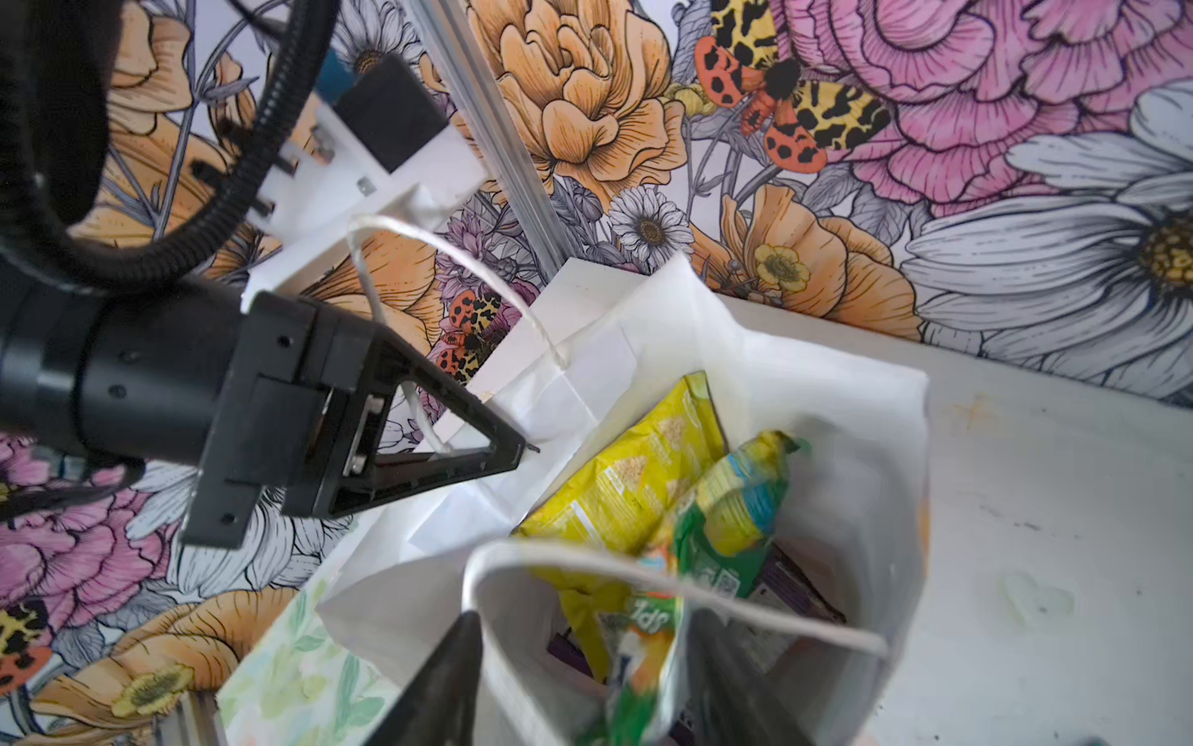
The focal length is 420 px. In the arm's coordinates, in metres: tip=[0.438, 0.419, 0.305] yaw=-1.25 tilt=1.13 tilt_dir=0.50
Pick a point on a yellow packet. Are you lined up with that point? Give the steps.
Yellow packet: pixel (632, 477)
Going straight down, the gripper lands at: (726, 694)
Offset right in the picture ≈ -0.011 m
Offset up in the picture ≈ 0.076 m
Picture right, in the arm's axes = (cos(yaw), sin(yaw)) = (cos(-1.25), sin(-1.25)) = (0.315, -0.949)
Picture up, in the arm's axes = (-sin(yaw), cos(yaw)) = (0.949, 0.315)
Move = offset right × picture right + offset up × picture up = -0.011 × (0.315, -0.949) + 0.076 × (0.949, 0.315) = (0.069, 0.034) m
Target = tip + move = (0.438, 0.419) + (0.069, 0.034) = (0.507, 0.453) m
Distance to move = √(0.069² + 0.034²) = 0.077 m
Lined up (within 0.02 m)? 0.077 ≥ 0.02, so no
